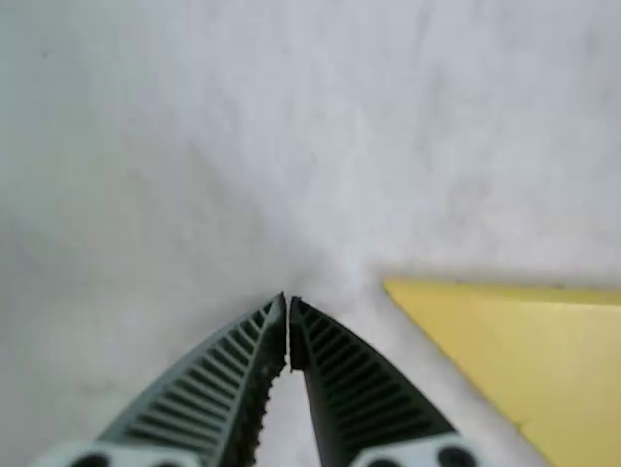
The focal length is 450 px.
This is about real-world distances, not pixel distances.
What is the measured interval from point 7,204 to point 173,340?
57 millimetres

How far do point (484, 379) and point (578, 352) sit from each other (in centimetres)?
2.5

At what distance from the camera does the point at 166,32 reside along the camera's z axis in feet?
0.350

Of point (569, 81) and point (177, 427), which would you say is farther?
point (569, 81)

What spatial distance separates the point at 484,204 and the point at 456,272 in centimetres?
1.9

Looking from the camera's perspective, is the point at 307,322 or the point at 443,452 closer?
the point at 443,452

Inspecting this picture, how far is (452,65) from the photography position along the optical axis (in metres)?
0.105

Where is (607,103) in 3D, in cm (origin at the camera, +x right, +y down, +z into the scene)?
(6.9, -3.0, 10.5)

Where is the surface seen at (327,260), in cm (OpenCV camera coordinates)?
(0.5, 0.7, 11.8)

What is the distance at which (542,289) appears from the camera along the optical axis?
0.385 feet

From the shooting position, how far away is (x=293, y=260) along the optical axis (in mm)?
119

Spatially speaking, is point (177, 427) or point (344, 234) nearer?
point (177, 427)

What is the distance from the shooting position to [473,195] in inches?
4.41

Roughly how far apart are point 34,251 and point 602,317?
15.0 centimetres

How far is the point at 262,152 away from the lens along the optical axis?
0.112m

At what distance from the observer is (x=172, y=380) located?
9.2 cm

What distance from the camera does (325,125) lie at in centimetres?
11.0
